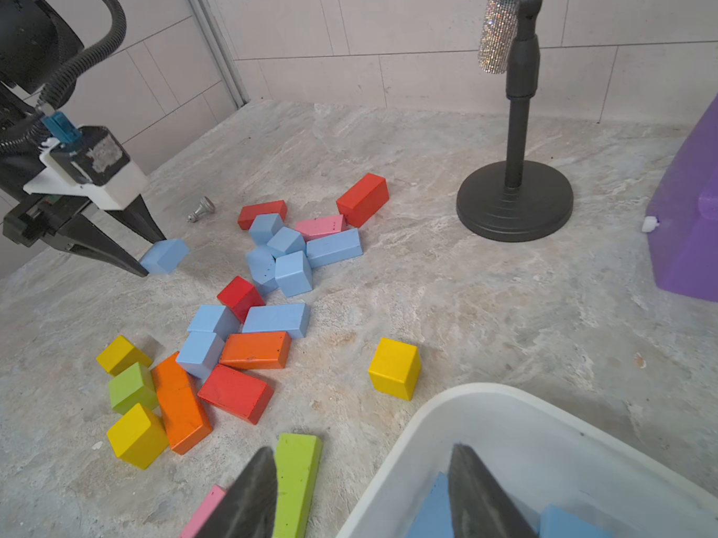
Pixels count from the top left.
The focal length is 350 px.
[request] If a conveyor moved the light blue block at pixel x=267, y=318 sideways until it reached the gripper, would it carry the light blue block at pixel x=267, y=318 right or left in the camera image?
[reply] right
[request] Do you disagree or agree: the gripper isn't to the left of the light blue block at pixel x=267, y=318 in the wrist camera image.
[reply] agree
